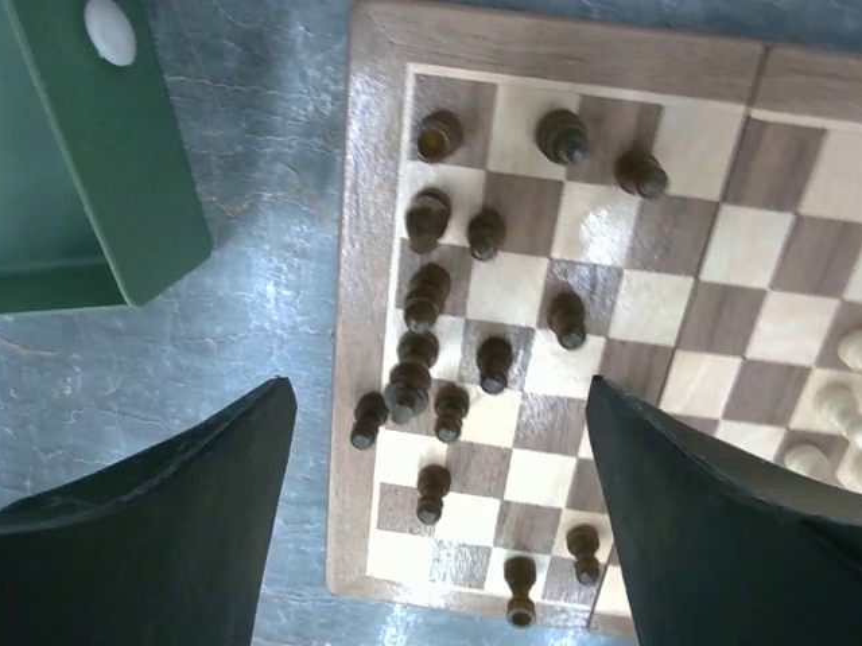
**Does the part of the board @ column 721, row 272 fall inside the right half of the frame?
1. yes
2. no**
1.

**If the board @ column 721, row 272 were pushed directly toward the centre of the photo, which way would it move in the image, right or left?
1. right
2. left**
2.

